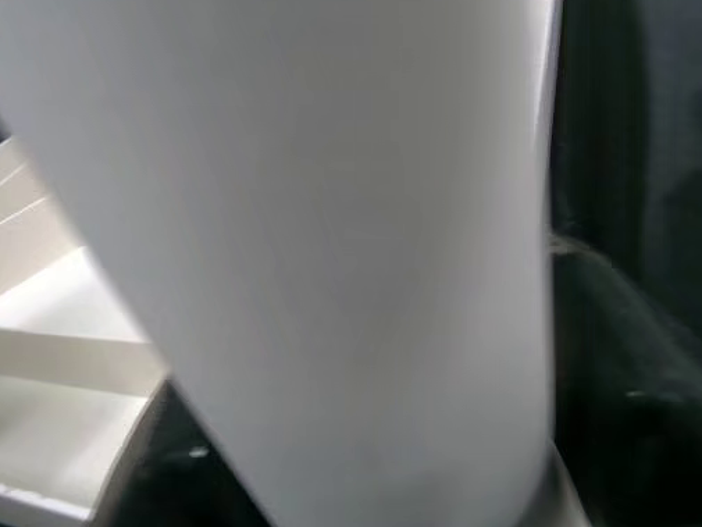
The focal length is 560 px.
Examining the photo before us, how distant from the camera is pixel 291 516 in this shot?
0.062 m

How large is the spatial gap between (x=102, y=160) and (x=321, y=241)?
0.84 inches

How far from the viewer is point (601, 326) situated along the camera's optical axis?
6.4 centimetres

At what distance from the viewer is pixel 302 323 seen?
0.053 m

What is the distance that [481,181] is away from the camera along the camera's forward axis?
53 mm

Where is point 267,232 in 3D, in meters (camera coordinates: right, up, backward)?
(-0.007, 0.003, -0.049)

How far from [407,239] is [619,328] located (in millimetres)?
29

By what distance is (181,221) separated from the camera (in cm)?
5.0

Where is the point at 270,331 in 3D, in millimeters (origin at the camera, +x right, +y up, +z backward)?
(-8, -7, -54)

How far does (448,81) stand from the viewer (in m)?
0.047

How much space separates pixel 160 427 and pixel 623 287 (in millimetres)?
59

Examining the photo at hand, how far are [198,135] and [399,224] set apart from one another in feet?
0.062

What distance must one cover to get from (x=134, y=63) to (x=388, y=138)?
0.022 m

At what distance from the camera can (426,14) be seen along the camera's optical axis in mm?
44

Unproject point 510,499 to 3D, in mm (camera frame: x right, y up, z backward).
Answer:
(18, -26, -63)

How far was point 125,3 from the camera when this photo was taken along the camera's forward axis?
0.140 ft

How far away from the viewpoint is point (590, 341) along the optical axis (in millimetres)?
63
